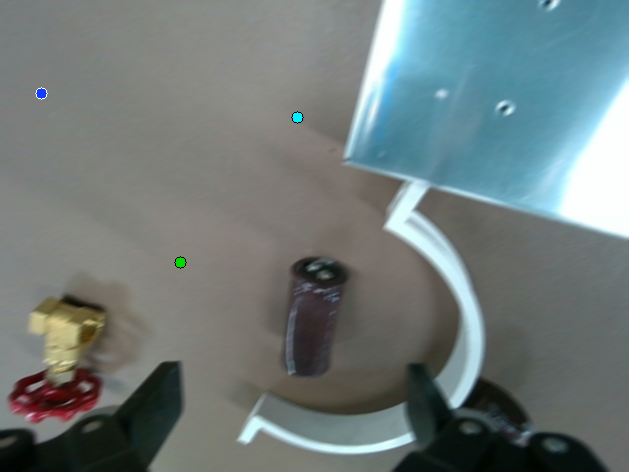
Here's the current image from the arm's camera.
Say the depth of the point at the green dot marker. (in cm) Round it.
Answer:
about 23cm
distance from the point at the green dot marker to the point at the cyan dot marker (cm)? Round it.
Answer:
about 11cm
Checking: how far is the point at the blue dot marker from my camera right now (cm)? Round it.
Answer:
about 20cm
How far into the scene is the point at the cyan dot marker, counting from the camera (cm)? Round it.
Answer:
about 19cm
